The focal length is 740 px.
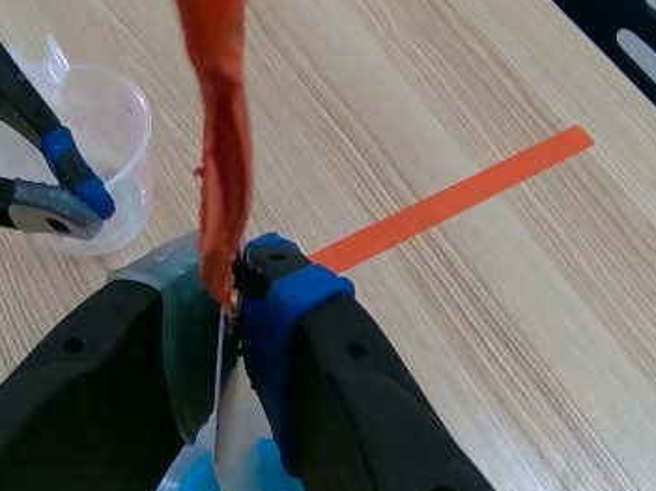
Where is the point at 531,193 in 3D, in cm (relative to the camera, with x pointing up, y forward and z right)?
(3.5, 49.5, 13.7)

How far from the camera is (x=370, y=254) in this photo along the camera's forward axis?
46.6cm

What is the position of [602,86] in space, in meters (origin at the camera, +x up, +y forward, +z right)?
(0.117, 0.541, 0.202)

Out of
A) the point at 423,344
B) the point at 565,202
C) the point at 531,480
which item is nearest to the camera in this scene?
the point at 531,480

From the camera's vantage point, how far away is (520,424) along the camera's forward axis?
16.67 inches

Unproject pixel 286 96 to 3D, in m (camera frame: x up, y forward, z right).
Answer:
(0.105, 0.516, -0.029)

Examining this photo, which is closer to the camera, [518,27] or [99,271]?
[99,271]

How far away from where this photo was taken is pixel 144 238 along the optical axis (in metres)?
0.46

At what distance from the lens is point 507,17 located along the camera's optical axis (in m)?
0.57

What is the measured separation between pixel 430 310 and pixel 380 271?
0.04m

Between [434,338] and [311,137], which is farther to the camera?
[311,137]

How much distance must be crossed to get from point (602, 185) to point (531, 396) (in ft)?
0.53

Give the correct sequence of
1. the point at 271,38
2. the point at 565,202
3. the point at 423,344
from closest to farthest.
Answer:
the point at 423,344 < the point at 565,202 < the point at 271,38

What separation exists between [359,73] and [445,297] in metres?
0.18

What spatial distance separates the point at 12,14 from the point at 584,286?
0.45 meters

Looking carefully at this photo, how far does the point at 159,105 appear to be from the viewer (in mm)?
505

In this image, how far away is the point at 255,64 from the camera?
52.9cm

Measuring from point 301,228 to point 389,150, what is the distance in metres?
0.09

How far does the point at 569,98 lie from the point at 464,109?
79mm

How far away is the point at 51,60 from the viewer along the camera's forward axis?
1.376 ft

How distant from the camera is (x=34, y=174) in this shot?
40.0 cm

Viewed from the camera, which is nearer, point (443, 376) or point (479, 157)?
point (443, 376)

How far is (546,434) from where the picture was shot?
1.385 ft
